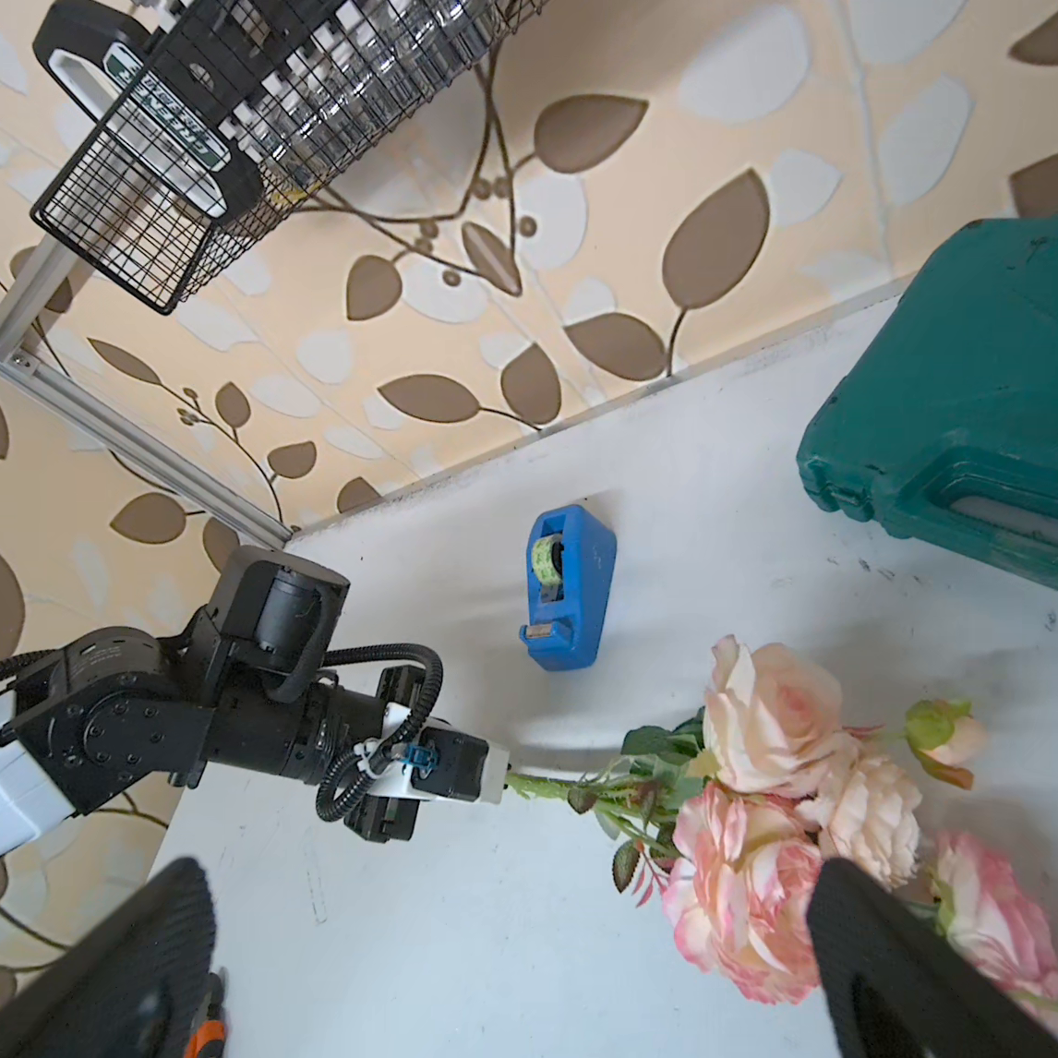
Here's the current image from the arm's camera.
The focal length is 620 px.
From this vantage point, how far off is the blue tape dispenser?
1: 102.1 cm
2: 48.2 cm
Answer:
2
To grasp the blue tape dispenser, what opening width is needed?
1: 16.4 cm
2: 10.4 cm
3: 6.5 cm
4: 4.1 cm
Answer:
3
